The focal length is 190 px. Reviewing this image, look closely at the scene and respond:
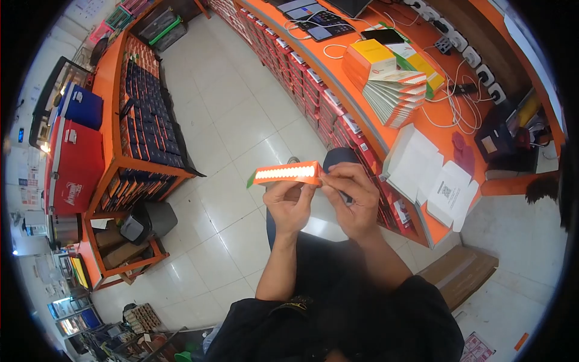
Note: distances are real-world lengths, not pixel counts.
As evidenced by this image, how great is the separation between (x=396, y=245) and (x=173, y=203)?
1898 millimetres

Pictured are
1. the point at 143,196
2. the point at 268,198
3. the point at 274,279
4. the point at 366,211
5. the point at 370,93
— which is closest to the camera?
the point at 366,211

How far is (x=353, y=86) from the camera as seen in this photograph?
1.467ft

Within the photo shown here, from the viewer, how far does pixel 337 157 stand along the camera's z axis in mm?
667

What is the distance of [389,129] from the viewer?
430 millimetres

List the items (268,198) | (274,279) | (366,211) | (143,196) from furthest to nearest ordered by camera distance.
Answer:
(143,196) → (274,279) → (268,198) → (366,211)

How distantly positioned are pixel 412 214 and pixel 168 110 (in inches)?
73.07

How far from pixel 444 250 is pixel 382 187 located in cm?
122.4

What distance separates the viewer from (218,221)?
131.7 cm

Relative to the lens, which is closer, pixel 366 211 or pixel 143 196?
pixel 366 211

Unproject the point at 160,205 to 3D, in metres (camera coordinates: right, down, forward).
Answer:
(-1.171, 0.179, 1.382)

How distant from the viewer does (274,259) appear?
1.115 feet

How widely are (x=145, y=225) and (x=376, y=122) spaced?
57.57 inches

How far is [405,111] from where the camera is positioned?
0.340 metres

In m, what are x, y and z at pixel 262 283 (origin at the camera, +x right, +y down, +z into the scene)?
(-0.059, 0.213, 0.361)

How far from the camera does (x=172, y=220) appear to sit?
140.4cm

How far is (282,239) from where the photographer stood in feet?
1.060

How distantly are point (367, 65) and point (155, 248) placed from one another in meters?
1.874

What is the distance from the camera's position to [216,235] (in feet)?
4.445

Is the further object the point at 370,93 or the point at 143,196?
the point at 143,196

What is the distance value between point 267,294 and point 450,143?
2.231ft

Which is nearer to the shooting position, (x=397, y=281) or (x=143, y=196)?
(x=397, y=281)

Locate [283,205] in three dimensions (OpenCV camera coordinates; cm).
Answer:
(-1.0, 3.2, 30.1)
